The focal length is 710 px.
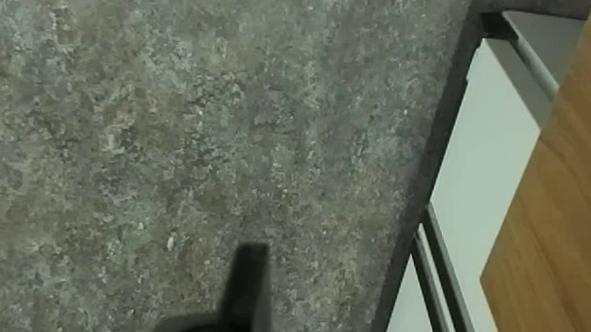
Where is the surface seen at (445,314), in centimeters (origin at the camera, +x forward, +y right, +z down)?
(96.0, 20.4, 20.2)

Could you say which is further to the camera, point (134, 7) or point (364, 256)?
point (364, 256)

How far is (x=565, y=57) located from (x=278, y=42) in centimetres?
42.0

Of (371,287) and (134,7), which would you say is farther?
(371,287)

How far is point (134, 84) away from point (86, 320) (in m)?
0.540

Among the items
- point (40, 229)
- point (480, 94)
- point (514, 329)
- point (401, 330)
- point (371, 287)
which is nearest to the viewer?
point (514, 329)

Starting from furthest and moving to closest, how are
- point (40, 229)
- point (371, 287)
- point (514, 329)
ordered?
1. point (371, 287)
2. point (40, 229)
3. point (514, 329)

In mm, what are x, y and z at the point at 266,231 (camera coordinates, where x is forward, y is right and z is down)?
(1301, -53, 119)

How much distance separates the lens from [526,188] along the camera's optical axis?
1.213 feet

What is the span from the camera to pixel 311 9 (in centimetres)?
107.2

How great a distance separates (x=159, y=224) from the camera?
1.289 meters

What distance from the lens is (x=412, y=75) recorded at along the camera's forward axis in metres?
1.135

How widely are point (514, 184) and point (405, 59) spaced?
37.1 centimetres

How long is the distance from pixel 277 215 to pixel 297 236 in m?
0.060

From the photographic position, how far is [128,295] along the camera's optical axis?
1.382 metres

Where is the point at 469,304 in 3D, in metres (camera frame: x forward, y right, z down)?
(0.905, 0.223, 0.177)

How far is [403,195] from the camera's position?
49.76 inches

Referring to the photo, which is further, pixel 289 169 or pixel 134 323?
pixel 134 323

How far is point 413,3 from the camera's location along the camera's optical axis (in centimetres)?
107.1

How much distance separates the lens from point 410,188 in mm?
1256

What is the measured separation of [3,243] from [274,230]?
48.9 cm

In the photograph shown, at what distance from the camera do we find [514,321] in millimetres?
360

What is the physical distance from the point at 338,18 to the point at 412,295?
0.451 m
